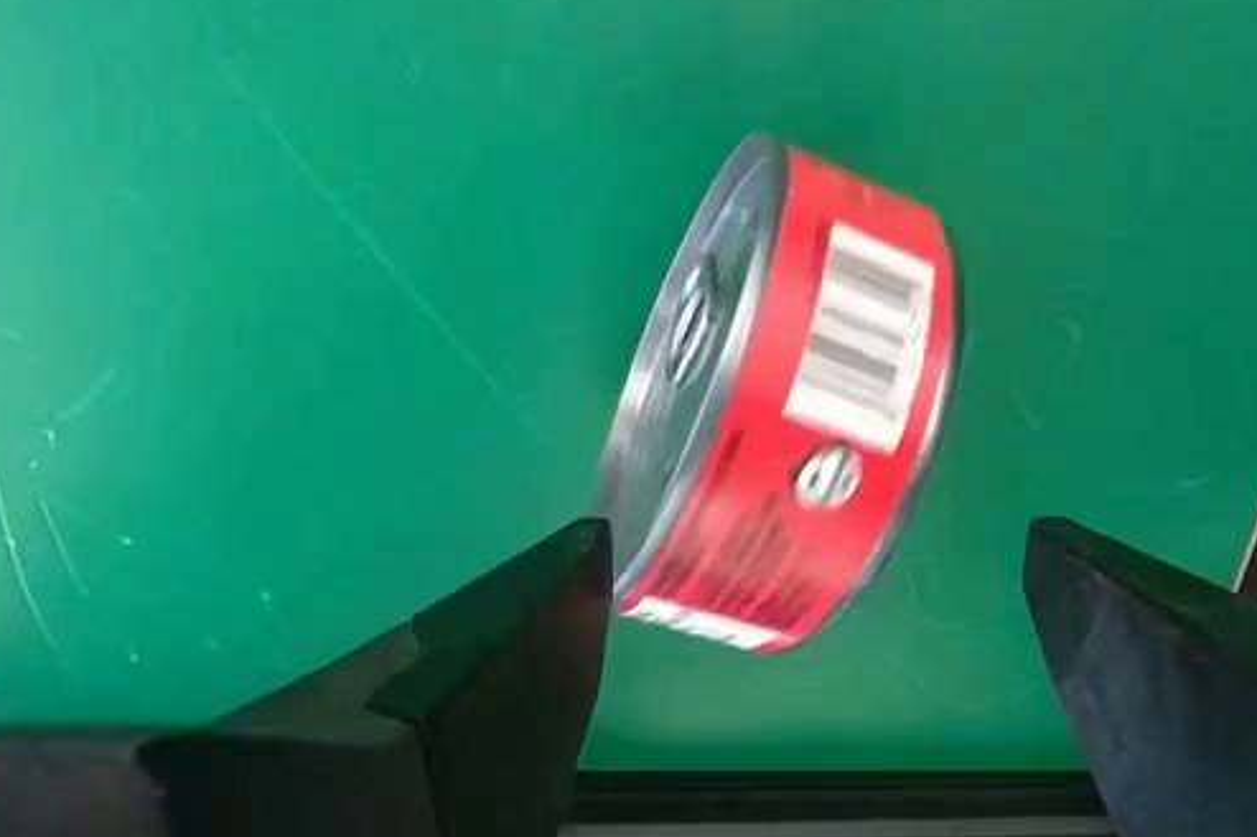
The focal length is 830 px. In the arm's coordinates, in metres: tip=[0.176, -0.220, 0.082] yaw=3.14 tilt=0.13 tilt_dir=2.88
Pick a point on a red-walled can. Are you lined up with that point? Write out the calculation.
Red-walled can: pixel (792, 426)
Where the gripper would land: (821, 544)
Error right in the picture ≈ -0.004 m
Error up in the picture ≈ 0.018 m
Picture right, in the arm's axes = (cos(yaw), sin(yaw)) = (cos(3.14), sin(3.14)) = (-1.000, 0.002)
Picture up, in the arm's axes = (-sin(yaw), cos(yaw)) = (-0.002, -1.000)
Move = error right * picture right + error up * picture up = -0.004 * (-1.000, 0.002) + 0.018 * (-0.002, -1.000) = (0.004, -0.018) m
New position = tip + move = (0.176, -0.220) + (0.004, -0.018) = (0.180, -0.238) m
Length of the move = sqrt(0.004^2 + (-0.018)^2) = 0.018 m
Lined up (within 0.02 m)? 0.018 < 0.02, so yes
